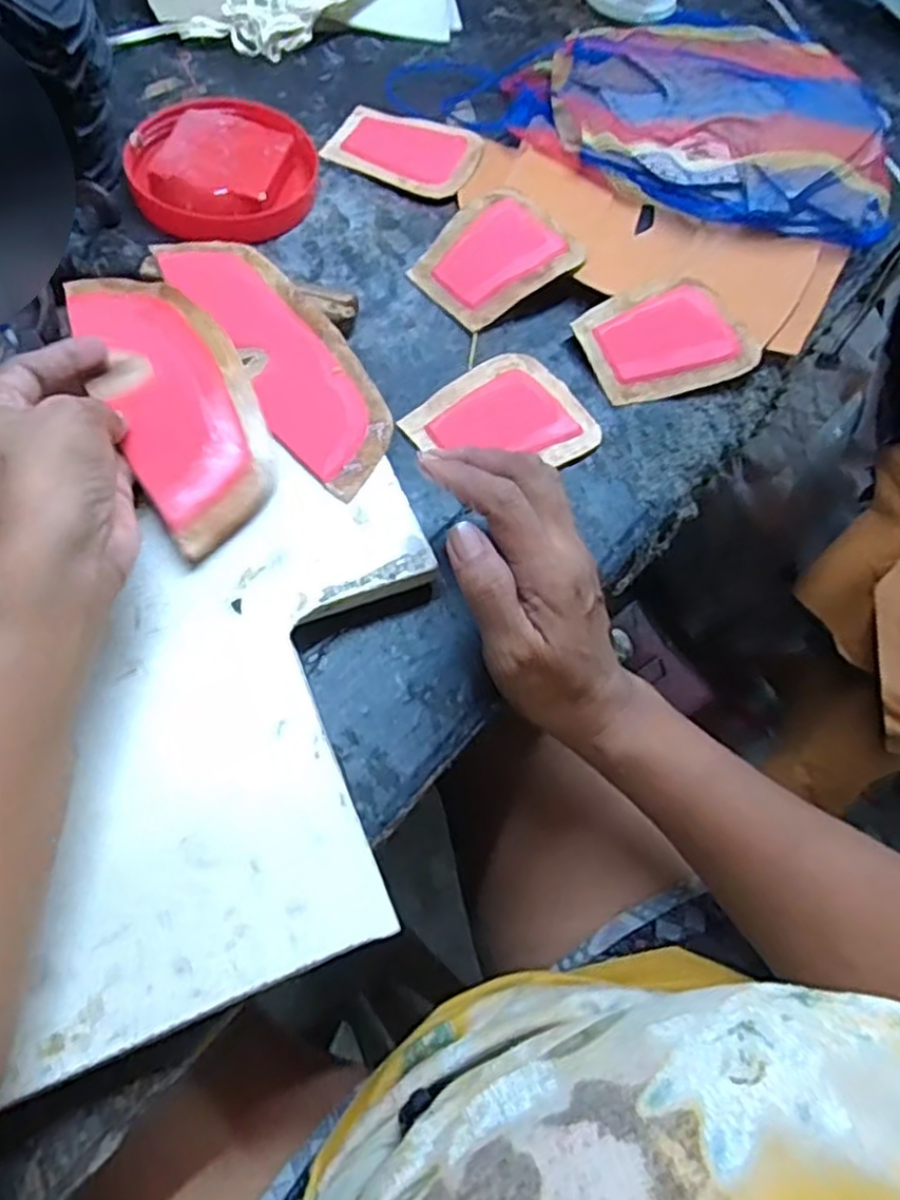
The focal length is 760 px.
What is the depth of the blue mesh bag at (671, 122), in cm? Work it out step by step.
Edge pixels: (496, 82), (885, 153)
True size ≈ 29.5 cm
Apparent size = sqrt((885 - 496)^2 + (153 - 82)^2) = 395 px
Depth = focal length * true size / apparent size = 760 * 29.5 / 395 = 56.8 cm
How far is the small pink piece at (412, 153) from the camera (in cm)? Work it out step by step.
Edge pixels: (337, 129), (472, 174)
True size ≈ 10.1 cm
Apparent size = sqrt((472 - 337)^2 + (174 - 129)^2) = 142 px
Depth = focal length * true size / apparent size = 760 * 10.1 / 142 = 54.1 cm
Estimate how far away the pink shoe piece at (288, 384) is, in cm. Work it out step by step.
Edge pixels: (182, 244), (358, 492)
True size ≈ 16.5 cm
Apparent size = sqrt((358 - 182)^2 + (492 - 244)^2) = 304 px
Depth = focal length * true size / apparent size = 760 * 16.5 / 304 = 41.2 cm
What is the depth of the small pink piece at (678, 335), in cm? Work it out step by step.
Edge pixels: (597, 381), (752, 340)
True size ≈ 9.8 cm
Apparent size = sqrt((752 - 597)^2 + (381 - 340)^2) = 160 px
Depth = focal length * true size / apparent size = 760 * 9.8 / 160 = 46.6 cm
